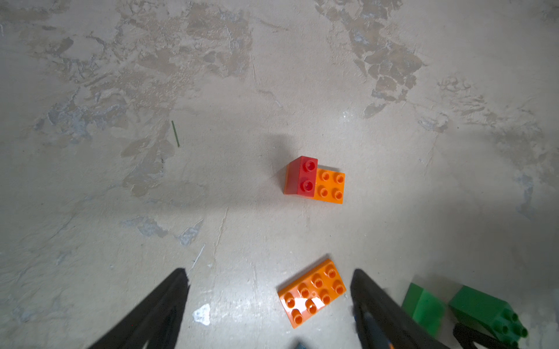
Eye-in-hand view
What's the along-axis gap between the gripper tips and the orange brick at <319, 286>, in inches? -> 2.3 in.
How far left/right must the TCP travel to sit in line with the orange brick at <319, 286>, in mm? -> Right by 47 mm.
